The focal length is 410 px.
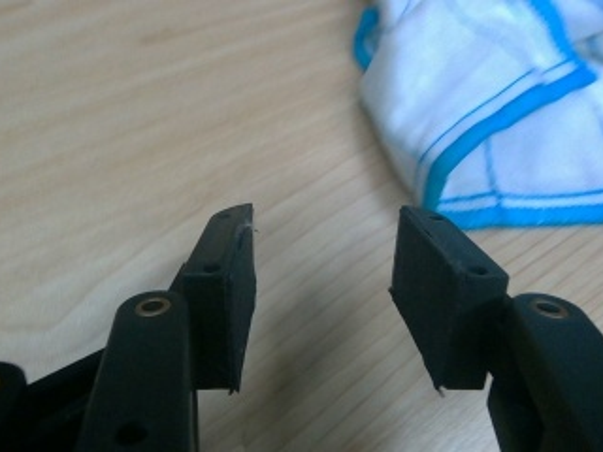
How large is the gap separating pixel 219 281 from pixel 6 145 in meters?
0.130

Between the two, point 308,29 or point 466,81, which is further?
point 308,29

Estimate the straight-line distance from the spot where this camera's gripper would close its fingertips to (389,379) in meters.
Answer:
0.042

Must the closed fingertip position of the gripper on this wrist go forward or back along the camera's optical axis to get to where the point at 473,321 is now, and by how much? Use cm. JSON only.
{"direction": "back", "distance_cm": 3.9}

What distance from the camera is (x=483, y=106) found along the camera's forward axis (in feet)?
0.462

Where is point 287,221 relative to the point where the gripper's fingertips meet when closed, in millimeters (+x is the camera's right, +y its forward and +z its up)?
(-11, 28, 9)

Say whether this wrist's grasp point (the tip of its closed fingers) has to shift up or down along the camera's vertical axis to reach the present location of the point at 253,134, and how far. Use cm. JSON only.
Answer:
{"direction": "up", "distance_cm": 4.3}

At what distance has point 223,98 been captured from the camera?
167 millimetres

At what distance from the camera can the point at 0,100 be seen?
0.527 feet

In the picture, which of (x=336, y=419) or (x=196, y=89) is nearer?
(x=336, y=419)

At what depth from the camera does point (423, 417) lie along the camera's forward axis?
0.115 m

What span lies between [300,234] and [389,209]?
0.108 feet

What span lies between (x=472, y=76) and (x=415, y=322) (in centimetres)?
9.9

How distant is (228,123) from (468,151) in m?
0.088

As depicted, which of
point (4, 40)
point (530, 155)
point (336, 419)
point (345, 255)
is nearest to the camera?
point (336, 419)

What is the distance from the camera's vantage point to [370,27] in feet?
0.610

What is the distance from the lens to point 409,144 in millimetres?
139

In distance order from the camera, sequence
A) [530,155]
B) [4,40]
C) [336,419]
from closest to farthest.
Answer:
1. [336,419]
2. [530,155]
3. [4,40]

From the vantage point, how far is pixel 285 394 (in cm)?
11.5

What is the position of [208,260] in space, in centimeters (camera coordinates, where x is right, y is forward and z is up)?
(-1.8, 7.8, -0.7)

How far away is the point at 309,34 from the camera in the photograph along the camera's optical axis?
7.39 inches

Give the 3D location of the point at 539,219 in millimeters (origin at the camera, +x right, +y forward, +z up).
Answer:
(82, 143, 2)

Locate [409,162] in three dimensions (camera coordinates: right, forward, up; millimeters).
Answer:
(36, 138, 21)

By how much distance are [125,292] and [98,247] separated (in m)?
0.019

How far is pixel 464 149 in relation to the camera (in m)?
0.132

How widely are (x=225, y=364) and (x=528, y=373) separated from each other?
0.051 meters
